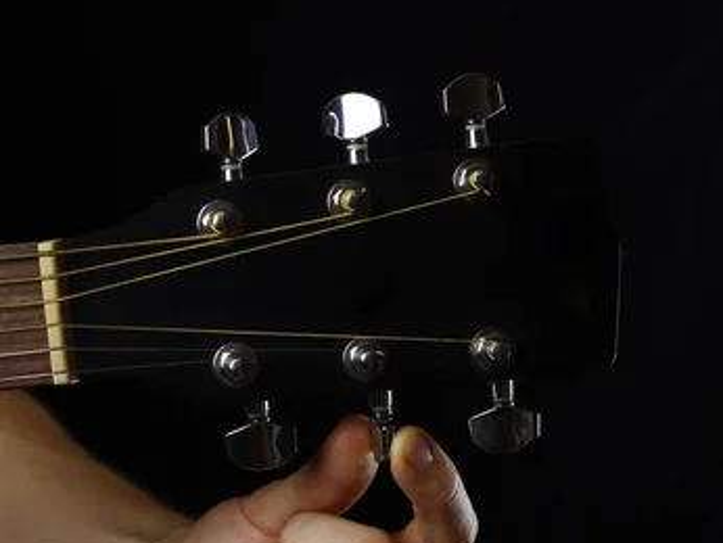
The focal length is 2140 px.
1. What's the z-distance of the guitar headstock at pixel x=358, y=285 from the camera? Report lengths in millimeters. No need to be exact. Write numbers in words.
Six hundred eighty-one millimetres.
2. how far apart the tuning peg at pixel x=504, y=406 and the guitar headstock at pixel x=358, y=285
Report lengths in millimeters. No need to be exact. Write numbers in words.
Sixty-one millimetres.
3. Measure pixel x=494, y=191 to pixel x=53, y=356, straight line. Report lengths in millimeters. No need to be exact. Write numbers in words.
One hundred sixty millimetres.
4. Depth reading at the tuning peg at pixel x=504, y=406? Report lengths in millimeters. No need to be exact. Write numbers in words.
Six hundred sixty-nine millimetres.
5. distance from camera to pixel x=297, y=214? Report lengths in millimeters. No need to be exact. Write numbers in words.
Six hundred eighty-two millimetres.
